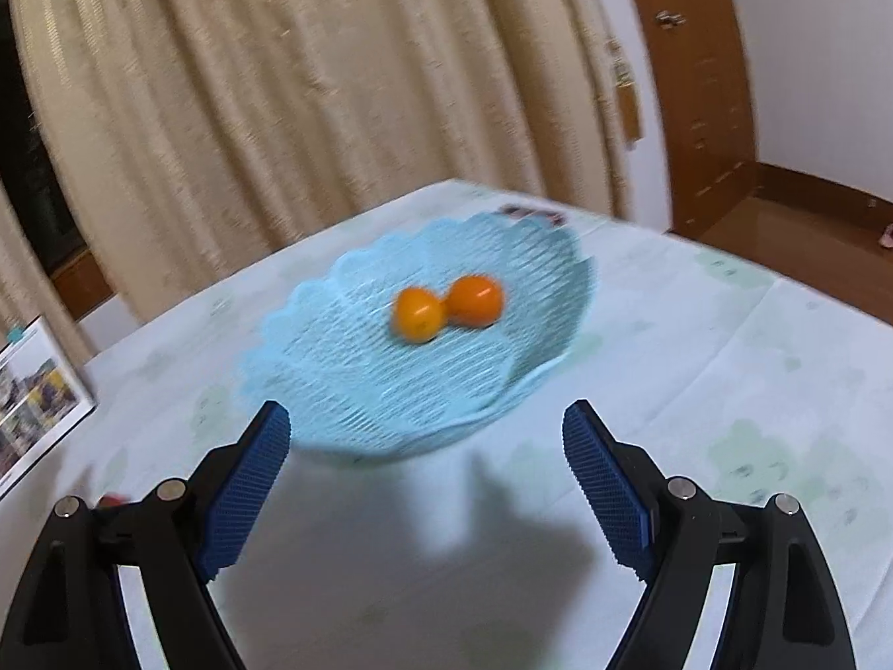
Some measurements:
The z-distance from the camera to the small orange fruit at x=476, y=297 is 26.1 centimeters.
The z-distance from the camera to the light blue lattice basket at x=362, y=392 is 26.4 centimeters.
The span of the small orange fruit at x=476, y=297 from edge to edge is 3.8 centimeters.
